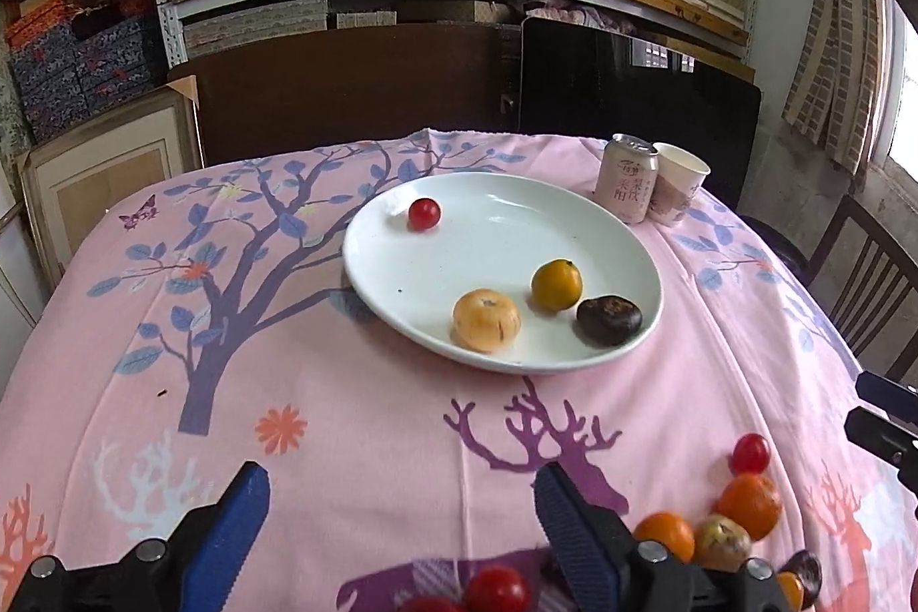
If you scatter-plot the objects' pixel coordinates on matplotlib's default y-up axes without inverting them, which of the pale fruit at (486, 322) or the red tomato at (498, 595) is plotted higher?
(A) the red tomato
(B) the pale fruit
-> A
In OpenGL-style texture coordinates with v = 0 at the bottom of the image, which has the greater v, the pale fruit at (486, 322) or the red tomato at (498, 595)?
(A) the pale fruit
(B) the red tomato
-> A
